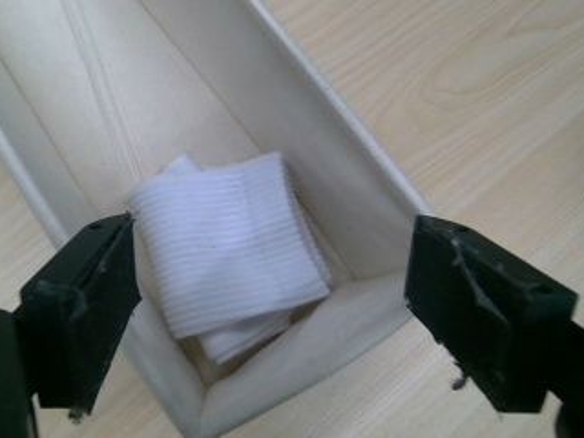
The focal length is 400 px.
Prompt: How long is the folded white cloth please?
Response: Around 0.103 m

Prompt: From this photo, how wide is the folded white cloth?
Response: Around 0.073 m

